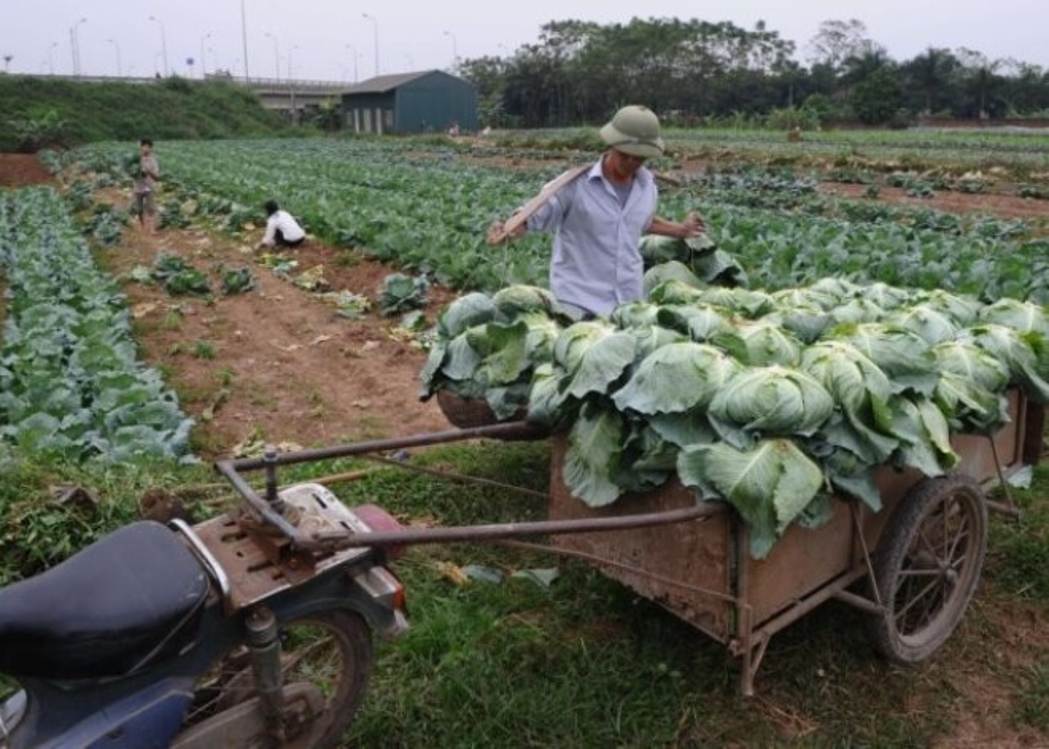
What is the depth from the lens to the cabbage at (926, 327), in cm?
356.2
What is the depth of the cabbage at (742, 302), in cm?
382.6
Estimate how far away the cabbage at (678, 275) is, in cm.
482.4
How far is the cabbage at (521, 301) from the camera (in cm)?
409.8
